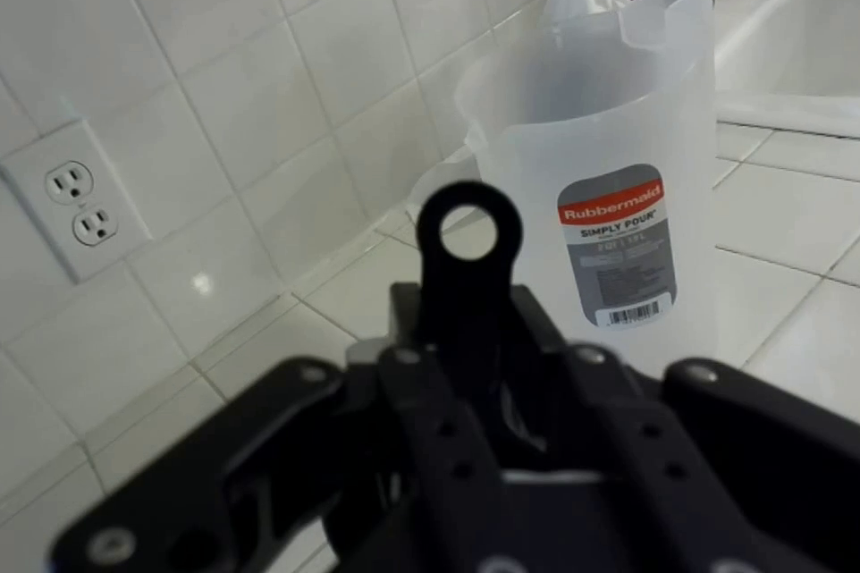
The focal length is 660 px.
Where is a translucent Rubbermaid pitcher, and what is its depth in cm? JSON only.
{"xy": [602, 161], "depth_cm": 30.4}
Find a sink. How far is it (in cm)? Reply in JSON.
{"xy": [817, 46], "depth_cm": 87.6}
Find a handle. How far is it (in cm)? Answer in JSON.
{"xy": [468, 282], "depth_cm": 15.6}
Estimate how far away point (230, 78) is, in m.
0.548
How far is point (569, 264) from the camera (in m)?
0.348
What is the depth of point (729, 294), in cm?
45.2
